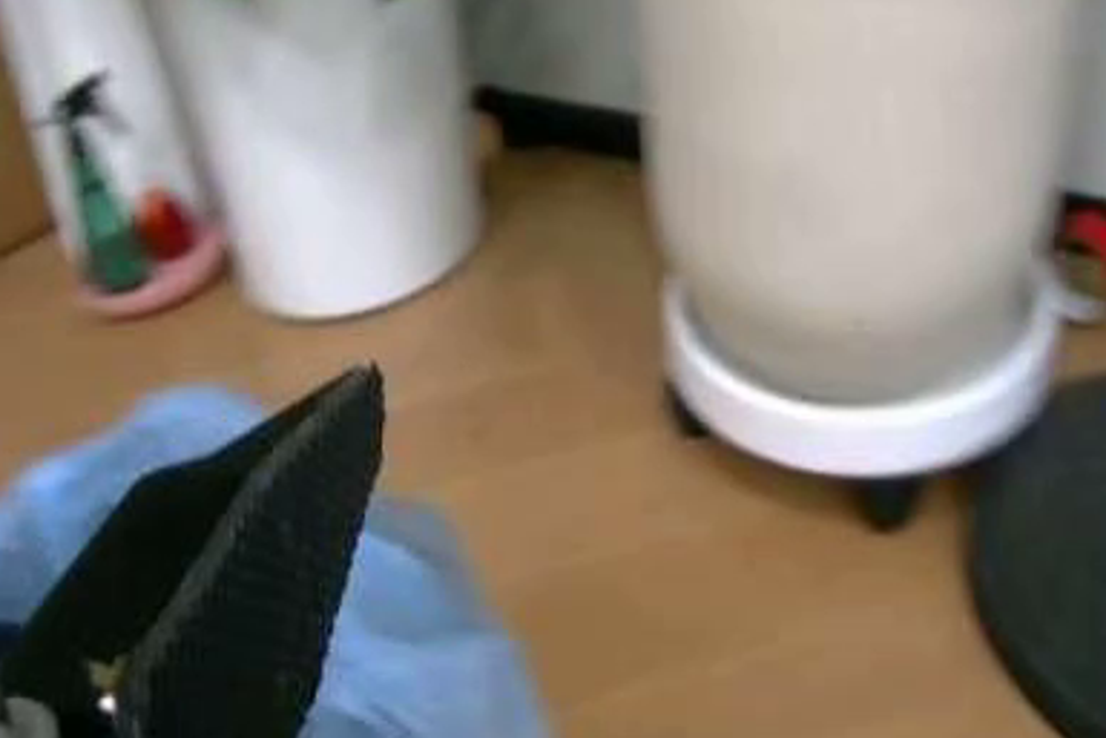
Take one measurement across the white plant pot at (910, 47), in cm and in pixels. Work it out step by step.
Actual span ≈ 35.0 cm
Edges: (645, 68), (1069, 36)
Span in the image = √((1069 − 645)² + (68 − 36)²) = 425 px
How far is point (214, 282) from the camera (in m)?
1.362
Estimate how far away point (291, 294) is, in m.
1.230
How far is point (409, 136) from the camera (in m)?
1.193
